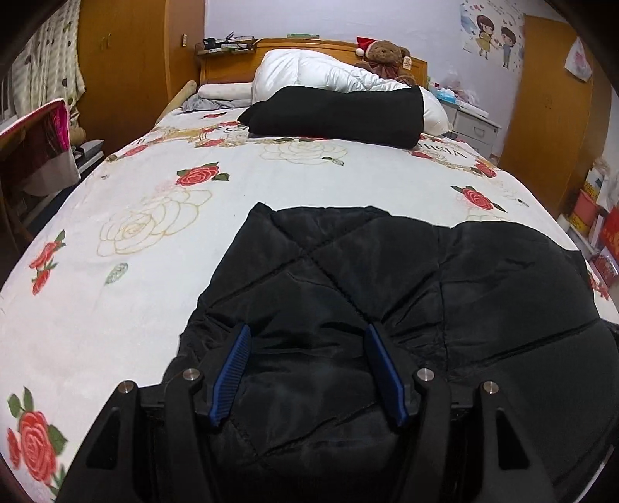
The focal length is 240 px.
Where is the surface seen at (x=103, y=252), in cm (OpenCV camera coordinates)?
(-28.0, -1.8, 24.0)

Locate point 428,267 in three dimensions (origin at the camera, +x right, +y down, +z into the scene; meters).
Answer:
(0.073, 0.001, 0.129)

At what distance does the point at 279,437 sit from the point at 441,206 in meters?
0.421

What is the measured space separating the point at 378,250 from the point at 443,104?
61.01 inches

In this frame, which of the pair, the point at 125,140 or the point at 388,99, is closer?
the point at 388,99

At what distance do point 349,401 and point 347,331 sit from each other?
0.122ft

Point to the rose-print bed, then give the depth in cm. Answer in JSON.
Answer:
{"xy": [271, 185], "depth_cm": 36.1}

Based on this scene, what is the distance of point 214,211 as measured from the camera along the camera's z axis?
0.305 m

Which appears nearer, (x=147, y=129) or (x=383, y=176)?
(x=383, y=176)

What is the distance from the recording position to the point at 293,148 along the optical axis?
50.1 centimetres

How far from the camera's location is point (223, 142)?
21.89 inches

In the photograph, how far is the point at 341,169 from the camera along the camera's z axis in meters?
0.426

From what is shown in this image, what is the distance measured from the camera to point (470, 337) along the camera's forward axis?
0.351 ft

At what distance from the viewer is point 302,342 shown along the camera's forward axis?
0.371 feet

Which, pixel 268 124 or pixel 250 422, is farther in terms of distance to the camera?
pixel 268 124

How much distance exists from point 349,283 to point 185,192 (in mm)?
342

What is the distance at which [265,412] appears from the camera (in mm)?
84

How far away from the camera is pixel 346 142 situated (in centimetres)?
57.0
